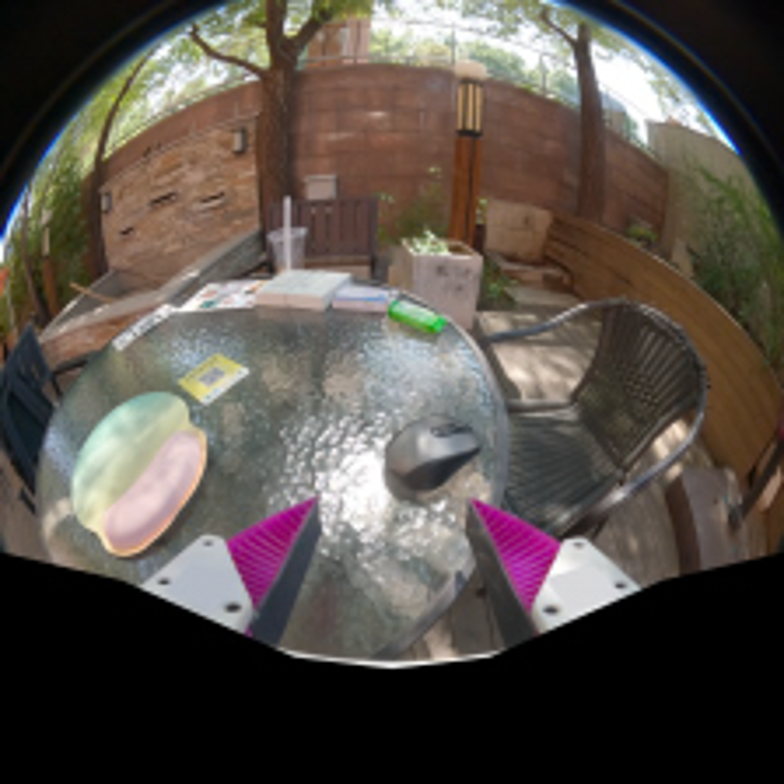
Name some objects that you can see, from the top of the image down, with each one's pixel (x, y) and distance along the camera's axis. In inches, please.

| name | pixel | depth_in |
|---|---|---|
| wooden bench | [344, 229] | 45.8 |
| clear plastic cup | [299, 236] | 22.7 |
| concrete planter | [453, 281] | 67.2 |
| white book | [295, 288] | 20.7 |
| white book | [369, 299] | 20.0 |
| green object | [407, 313] | 18.7 |
| yellow card | [215, 376] | 14.6 |
| black computer mouse | [425, 453] | 9.9 |
| black wicker chair | [568, 470] | 26.9 |

